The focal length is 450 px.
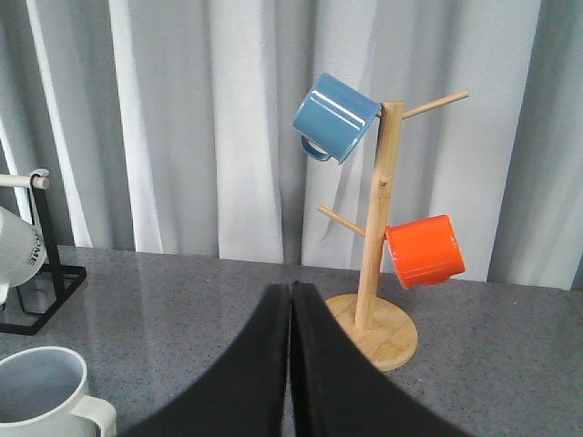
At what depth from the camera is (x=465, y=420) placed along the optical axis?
0.454 meters

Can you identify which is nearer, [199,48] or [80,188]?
[199,48]

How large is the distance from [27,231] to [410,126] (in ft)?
1.629

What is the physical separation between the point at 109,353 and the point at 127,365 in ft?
0.103

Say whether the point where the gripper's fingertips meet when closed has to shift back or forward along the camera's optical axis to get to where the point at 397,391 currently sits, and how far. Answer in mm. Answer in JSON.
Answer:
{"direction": "back", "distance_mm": 51}

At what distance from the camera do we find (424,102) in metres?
0.596

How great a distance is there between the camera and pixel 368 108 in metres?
0.436

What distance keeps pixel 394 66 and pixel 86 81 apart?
0.423 meters

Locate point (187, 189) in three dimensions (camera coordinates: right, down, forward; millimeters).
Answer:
(-158, -29, 702)

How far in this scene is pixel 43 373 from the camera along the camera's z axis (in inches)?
15.50

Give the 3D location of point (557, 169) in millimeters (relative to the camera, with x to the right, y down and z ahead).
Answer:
(349, -50, 589)

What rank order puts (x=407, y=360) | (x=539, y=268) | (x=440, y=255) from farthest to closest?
(x=539, y=268) → (x=407, y=360) → (x=440, y=255)

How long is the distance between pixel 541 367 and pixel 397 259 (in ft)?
0.715

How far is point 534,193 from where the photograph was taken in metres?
0.616

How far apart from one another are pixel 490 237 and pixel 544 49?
25.0 centimetres

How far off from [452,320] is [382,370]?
0.474 ft

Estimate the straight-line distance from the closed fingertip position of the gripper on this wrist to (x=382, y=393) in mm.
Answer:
53

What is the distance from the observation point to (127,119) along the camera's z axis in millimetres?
617

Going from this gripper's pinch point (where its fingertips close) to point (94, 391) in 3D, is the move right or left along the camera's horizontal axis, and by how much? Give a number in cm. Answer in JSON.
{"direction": "left", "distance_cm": 20.4}

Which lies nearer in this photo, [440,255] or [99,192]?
[440,255]

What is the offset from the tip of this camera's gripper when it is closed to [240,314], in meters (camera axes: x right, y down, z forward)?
(-0.065, 0.108, 0.473)

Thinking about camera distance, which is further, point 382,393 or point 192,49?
point 192,49

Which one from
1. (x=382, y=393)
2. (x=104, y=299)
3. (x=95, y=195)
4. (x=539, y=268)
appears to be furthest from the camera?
(x=95, y=195)

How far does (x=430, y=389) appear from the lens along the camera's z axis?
488mm

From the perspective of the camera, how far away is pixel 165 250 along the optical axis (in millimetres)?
724

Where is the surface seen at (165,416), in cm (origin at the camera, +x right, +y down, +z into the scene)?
(-1.7, 2.8, 6.1)

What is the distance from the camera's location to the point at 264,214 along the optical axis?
2.218 ft
